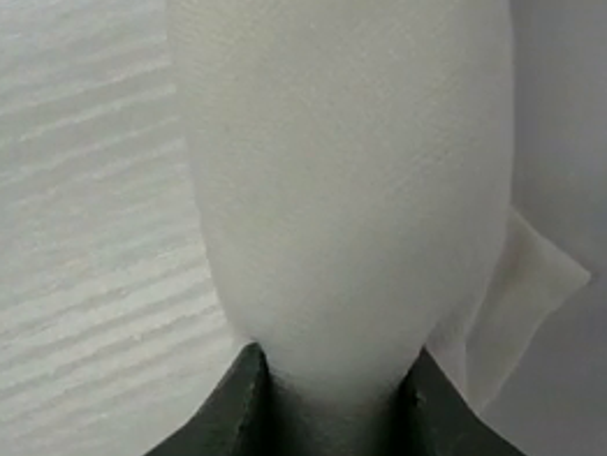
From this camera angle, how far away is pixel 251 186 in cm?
13.4

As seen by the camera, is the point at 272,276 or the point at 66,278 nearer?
the point at 272,276

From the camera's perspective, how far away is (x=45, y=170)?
16.0cm

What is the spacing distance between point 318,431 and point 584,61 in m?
0.07

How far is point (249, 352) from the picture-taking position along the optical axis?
0.467 feet

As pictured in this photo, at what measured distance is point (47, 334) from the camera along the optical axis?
16.6 cm

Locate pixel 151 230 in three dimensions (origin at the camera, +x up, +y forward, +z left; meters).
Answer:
(0.000, 0.161, 0.027)

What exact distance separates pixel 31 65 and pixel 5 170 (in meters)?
0.02

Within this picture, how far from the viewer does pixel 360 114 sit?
0.403 ft

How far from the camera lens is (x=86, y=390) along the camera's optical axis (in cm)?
16.8

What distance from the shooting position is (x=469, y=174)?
0.12 meters

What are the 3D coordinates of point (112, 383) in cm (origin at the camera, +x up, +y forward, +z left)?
(-2.8, 16.7, 3.5)

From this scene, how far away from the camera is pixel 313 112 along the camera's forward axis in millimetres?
125

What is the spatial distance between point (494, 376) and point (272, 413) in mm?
48

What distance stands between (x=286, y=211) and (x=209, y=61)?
0.03m

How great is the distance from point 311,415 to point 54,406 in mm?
62

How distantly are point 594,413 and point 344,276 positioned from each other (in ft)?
0.21

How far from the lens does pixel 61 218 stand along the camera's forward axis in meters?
0.16

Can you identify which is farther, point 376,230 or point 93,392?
point 93,392

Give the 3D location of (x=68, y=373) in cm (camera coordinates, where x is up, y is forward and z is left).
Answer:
(-2.7, 16.8, 4.3)

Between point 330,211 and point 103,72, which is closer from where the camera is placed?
point 330,211
